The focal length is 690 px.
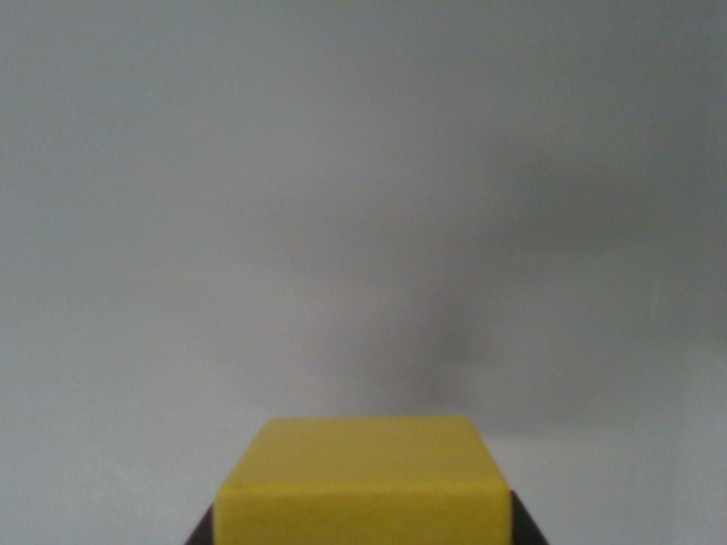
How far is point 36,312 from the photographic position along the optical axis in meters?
0.195

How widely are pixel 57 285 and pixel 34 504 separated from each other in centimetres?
6.4

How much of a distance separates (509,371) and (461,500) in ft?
0.314

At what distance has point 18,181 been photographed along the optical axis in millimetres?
192

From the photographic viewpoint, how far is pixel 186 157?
0.191 meters

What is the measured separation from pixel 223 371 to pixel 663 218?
12.8 cm

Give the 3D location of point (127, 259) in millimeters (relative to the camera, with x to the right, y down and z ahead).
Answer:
(-67, -6, 194)

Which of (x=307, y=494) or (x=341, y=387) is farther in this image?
(x=341, y=387)

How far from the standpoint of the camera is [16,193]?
193 mm

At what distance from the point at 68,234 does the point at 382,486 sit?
132 millimetres

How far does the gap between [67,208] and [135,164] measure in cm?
2.3

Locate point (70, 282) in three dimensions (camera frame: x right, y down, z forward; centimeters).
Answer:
(-8.3, 0.1, 19.4)

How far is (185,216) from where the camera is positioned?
19.2cm

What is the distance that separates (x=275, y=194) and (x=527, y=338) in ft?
0.264

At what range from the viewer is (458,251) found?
0.626 feet

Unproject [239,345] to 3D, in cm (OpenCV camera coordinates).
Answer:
(-3.6, 1.8, 19.5)

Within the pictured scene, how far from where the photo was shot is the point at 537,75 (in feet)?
0.611

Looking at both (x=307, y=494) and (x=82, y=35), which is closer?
(x=307, y=494)

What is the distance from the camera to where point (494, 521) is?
102 mm

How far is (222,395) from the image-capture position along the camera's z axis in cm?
19.6
